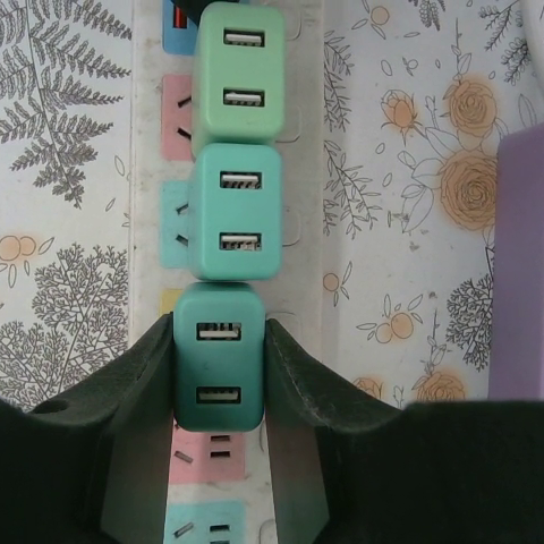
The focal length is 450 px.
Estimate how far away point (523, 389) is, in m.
0.203
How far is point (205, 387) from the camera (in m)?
0.126
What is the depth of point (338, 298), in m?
0.213
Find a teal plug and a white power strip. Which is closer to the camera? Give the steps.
Teal plug: pixel (219, 317), depth ≈ 12.9 cm
White power strip: pixel (292, 295), depth ≈ 18.2 cm
Compare the depths: 12.9 < 18.2
Closer to the camera: teal plug
